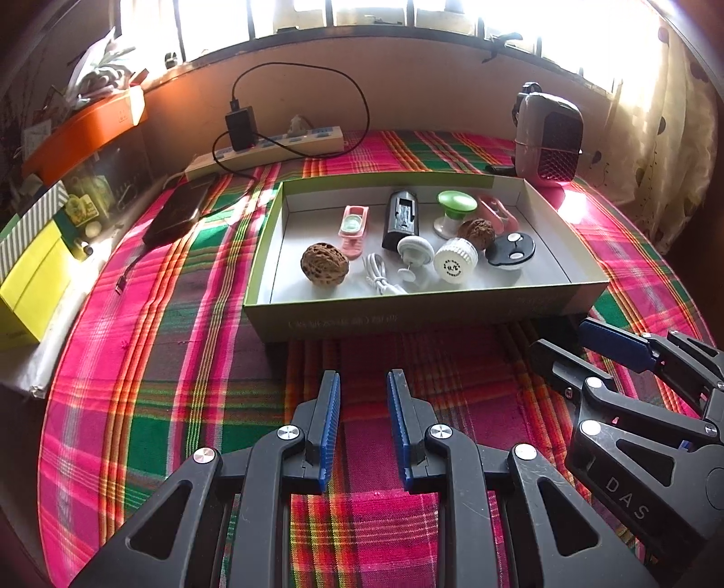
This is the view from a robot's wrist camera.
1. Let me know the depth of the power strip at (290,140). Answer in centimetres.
Around 35.3 centimetres.
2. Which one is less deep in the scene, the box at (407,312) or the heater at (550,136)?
The box.
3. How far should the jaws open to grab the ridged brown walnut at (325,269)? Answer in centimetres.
Around 3.1 centimetres.
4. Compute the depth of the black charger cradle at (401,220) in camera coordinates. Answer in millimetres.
Around 201 millimetres.
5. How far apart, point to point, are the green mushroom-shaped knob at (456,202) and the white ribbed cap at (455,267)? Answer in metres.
Around 0.059 metres.
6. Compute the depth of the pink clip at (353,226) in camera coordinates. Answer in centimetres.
Around 19.4 centimetres.
